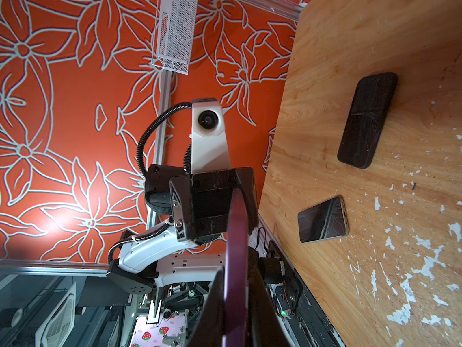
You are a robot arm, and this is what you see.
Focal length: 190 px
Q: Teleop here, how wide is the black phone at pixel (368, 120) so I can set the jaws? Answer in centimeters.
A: 7.0 cm
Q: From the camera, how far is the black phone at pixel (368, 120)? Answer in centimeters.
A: 34.0 cm
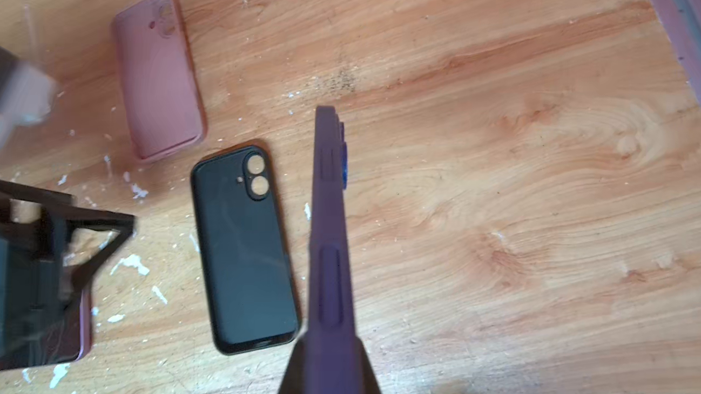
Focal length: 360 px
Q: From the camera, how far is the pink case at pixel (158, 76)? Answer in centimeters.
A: 35.1 cm
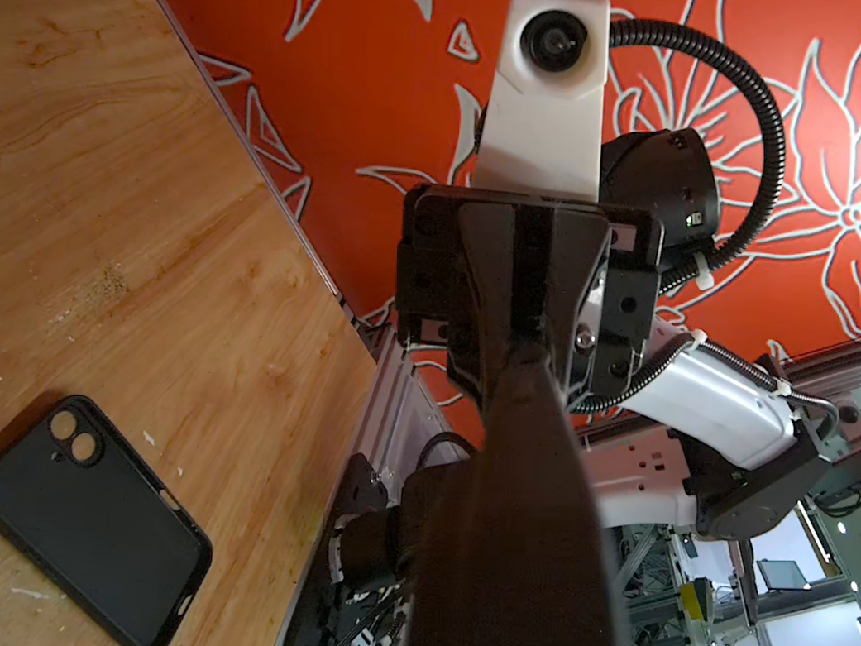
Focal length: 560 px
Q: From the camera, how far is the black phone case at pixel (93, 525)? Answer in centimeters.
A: 33.1 cm
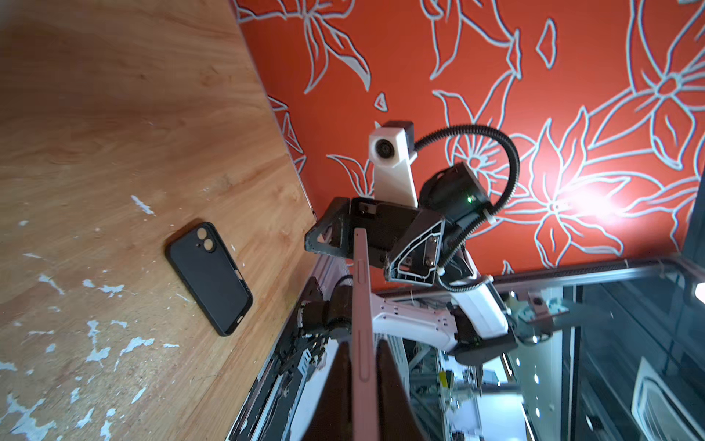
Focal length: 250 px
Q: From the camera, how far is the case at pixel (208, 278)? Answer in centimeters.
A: 35.0 cm
